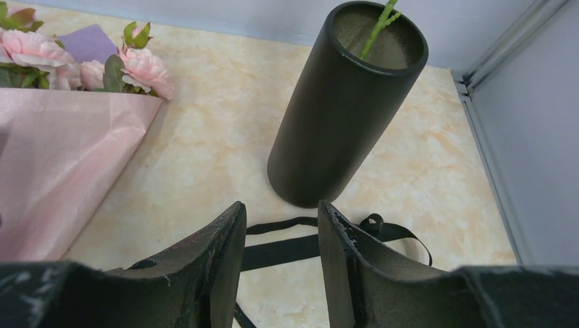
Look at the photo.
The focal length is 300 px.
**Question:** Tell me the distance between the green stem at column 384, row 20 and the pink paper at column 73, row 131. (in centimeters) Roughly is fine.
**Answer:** 30

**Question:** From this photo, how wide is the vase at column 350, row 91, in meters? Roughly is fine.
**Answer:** 0.08

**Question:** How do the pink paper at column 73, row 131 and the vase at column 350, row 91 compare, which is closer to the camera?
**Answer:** vase

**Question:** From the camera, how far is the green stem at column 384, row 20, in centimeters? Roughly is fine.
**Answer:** 20

